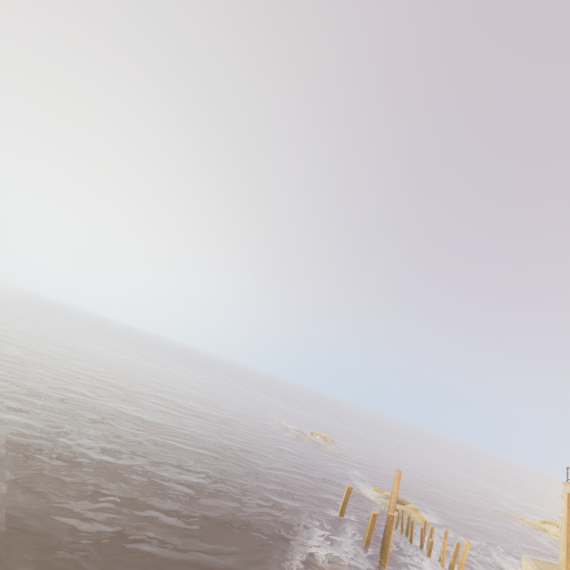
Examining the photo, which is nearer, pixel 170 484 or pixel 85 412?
pixel 170 484

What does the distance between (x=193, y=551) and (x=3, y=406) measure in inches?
810

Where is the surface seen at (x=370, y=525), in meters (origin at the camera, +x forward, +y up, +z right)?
(19.05, -16.04, 5.74)

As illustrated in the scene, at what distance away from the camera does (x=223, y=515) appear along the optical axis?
1853cm

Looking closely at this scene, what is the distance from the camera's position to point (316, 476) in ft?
110

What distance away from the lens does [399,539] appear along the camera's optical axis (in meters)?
24.2

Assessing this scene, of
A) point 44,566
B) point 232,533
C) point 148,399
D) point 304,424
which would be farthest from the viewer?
point 304,424

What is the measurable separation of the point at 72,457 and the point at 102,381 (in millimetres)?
27761

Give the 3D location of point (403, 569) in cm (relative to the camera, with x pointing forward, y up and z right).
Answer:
(1959, -1956, 811)

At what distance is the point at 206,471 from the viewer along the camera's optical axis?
24250 millimetres

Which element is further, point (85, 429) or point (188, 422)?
point (188, 422)

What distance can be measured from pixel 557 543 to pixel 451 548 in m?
27.7

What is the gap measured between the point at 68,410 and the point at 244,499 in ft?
62.1

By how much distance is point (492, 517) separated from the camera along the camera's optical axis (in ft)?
144

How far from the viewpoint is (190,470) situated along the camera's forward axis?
23344 millimetres

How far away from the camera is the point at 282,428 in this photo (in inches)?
2095

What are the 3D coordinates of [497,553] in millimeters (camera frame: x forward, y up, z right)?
(28969, -27294, 21591)

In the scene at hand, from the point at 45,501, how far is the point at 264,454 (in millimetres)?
24904

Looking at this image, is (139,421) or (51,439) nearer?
(51,439)

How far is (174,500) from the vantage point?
18.2 meters

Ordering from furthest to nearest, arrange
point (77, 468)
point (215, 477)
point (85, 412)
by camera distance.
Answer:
point (85, 412) > point (215, 477) > point (77, 468)

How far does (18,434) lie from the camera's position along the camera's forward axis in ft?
64.6

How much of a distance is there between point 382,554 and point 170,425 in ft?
82.7
